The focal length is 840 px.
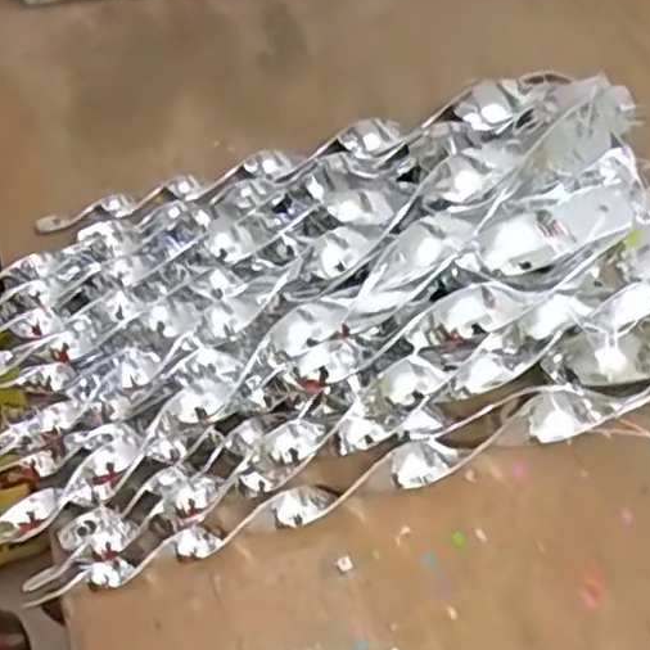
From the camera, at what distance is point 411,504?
0.35 metres

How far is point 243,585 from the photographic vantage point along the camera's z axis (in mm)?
318

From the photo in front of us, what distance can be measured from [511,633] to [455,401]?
0.09 metres

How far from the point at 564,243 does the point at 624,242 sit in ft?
0.07

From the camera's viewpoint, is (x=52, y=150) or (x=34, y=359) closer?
(x=34, y=359)

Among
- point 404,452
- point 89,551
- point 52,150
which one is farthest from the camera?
point 52,150

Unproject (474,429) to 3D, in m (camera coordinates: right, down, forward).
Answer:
(0.061, 0.043, 0.352)

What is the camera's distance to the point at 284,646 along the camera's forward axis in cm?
30.7

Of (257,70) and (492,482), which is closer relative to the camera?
(492,482)

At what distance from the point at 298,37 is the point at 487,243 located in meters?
0.23

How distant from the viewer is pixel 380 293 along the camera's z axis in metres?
0.33

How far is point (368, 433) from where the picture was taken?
336 mm

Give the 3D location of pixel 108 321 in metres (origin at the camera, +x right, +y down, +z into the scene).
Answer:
(-0.089, -0.001, 0.339)

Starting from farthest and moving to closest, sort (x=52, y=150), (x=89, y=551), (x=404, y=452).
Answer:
(x=52, y=150)
(x=404, y=452)
(x=89, y=551)

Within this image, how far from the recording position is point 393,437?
0.34 m

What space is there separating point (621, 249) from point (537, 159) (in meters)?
0.05

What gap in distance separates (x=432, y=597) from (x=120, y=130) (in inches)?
11.10

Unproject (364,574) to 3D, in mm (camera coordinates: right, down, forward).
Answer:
(15, 98, 328)

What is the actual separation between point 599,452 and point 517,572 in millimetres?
68

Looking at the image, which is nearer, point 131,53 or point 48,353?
point 48,353

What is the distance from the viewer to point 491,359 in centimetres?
34.4

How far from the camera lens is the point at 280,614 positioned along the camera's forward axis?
0.31 m

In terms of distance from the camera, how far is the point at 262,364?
0.32 metres
